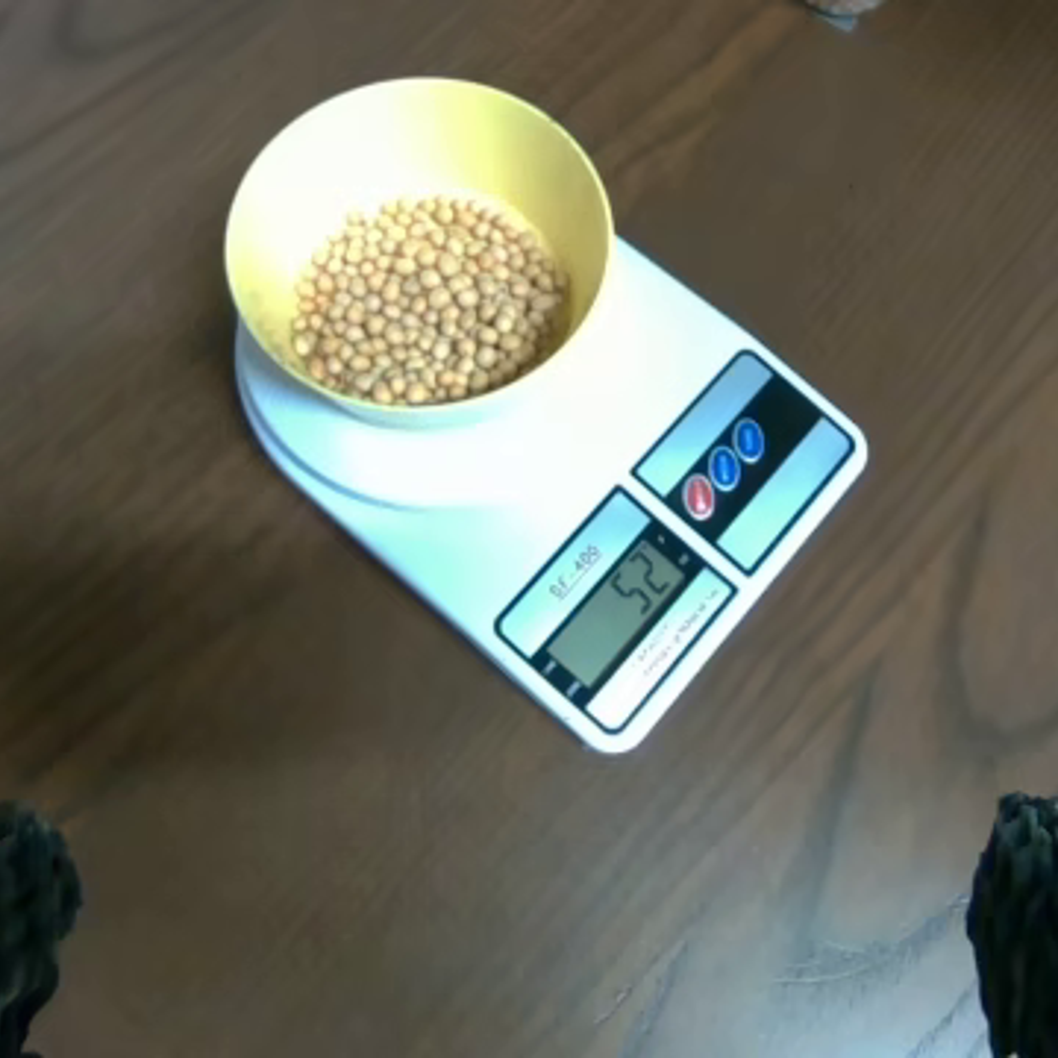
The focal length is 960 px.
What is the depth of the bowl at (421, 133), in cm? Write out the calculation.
True size: about 11.5 cm
Edges: (268, 145), (569, 346)
Size in the image = sqrt((569 - 268)^2 + (346 - 145)^2) = 362 px
Depth = focal length * true size / size in the image = 960 * 11.5 / 362 = 30.5 cm
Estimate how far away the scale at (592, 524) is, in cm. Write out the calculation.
True size: about 15.0 cm
Edges: (401, 578), (662, 271)
Size in the image = sqrt((662 - 401)^2 + (578 - 271)^2) = 403 px
Depth = focal length * true size / size in the image = 960 * 15.0 / 403 = 35.7 cm
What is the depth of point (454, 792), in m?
0.318
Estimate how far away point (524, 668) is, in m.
0.312
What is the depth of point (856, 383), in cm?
37.1
